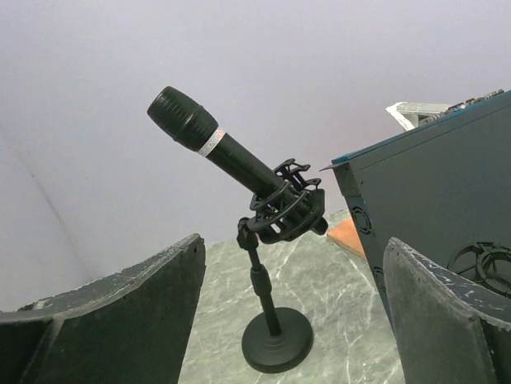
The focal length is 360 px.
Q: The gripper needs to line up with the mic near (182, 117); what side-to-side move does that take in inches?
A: Left: 4.7 in.
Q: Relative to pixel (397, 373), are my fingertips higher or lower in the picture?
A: Higher.
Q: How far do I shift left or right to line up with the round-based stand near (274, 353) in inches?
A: Left: 1.7 in.
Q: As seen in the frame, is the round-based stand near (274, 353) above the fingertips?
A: No.
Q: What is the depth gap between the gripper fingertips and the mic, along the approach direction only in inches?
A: 7.8 in.
